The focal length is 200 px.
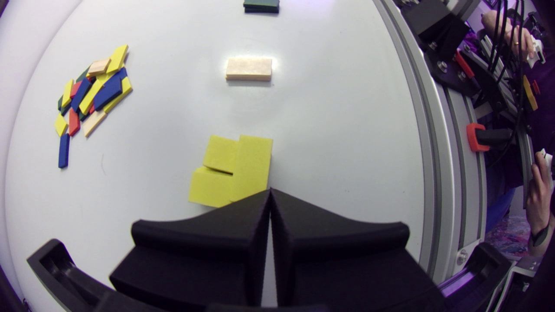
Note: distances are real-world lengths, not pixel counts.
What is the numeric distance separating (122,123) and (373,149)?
0.237 m

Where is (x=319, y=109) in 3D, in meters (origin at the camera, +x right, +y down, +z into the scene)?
(0.043, -0.027, 0.162)

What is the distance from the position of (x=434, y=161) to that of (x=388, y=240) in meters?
0.144

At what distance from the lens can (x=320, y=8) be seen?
20.9cm

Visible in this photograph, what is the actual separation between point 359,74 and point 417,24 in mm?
102

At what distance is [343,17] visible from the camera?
205 millimetres

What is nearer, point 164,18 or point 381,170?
point 381,170

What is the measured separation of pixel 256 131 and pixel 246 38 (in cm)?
10.6

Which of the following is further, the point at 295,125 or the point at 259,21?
the point at 259,21

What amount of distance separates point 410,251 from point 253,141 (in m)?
0.170

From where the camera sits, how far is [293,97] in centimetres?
16.5

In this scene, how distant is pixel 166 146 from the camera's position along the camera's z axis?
0.150 m

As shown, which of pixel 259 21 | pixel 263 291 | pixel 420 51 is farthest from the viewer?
pixel 259 21

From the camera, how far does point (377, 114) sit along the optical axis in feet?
0.532

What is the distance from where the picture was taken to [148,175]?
142 millimetres

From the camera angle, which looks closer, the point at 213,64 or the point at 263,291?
the point at 263,291

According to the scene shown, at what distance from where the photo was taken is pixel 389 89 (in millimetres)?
171

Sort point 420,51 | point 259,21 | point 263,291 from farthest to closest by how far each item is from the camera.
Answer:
point 259,21 → point 420,51 → point 263,291

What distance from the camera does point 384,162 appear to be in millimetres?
149

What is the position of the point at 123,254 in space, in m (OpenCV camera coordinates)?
(-0.132, 0.102, 0.119)

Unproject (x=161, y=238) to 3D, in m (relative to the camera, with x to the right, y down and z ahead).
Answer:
(-0.032, 0.029, 0.048)

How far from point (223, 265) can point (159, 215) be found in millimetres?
115

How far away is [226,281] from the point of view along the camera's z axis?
0.139 ft
